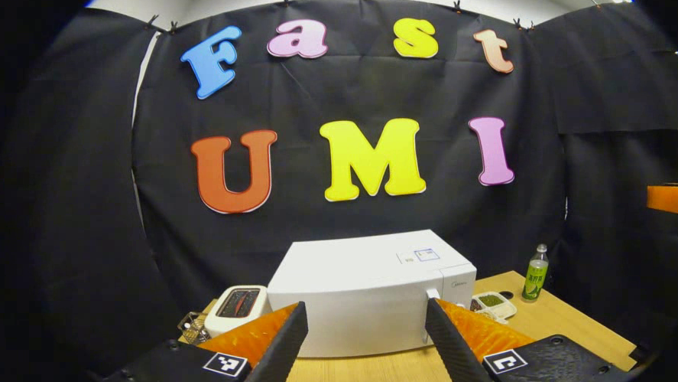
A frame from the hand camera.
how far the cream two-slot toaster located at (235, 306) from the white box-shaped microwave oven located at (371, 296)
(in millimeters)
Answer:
It's about 321 millimeters.
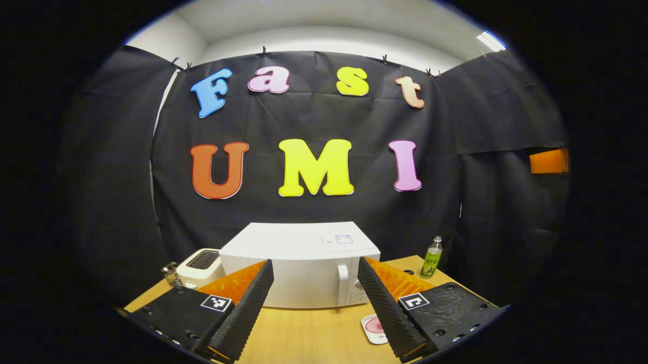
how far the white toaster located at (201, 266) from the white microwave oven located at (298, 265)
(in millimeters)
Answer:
It's about 318 millimeters.
